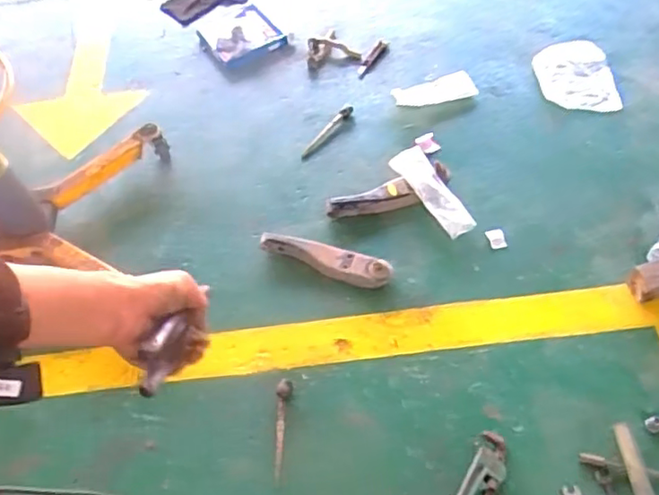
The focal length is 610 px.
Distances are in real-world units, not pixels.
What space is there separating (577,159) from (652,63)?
1.523 feet

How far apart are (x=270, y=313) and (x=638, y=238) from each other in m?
0.96

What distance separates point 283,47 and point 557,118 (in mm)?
902

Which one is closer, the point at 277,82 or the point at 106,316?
the point at 106,316

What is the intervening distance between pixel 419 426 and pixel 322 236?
22.28 inches

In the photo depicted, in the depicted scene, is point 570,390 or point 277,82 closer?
point 570,390

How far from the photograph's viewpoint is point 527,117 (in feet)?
6.01

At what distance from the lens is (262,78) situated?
1987mm

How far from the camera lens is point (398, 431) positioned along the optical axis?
1321 millimetres

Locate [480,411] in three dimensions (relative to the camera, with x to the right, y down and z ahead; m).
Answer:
(0.327, 0.355, 1.324)

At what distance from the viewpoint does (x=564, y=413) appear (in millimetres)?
1322

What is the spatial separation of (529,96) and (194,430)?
1370 mm

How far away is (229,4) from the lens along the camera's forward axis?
2.10m

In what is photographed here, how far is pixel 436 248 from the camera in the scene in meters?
1.59

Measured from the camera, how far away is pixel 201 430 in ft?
4.46

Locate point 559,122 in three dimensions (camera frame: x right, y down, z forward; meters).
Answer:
(0.685, -0.373, 1.836)

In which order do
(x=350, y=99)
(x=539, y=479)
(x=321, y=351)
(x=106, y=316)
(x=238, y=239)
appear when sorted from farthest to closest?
(x=350, y=99) > (x=238, y=239) > (x=321, y=351) > (x=539, y=479) > (x=106, y=316)

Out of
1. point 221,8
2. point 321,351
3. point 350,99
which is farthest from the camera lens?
point 221,8

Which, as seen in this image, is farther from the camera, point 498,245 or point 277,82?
point 277,82

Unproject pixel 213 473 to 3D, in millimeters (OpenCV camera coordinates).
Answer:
(-249, 487, 1304)

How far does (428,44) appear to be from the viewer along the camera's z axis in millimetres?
2023

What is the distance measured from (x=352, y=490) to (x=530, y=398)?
43.7 centimetres

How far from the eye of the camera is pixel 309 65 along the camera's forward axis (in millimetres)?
1966
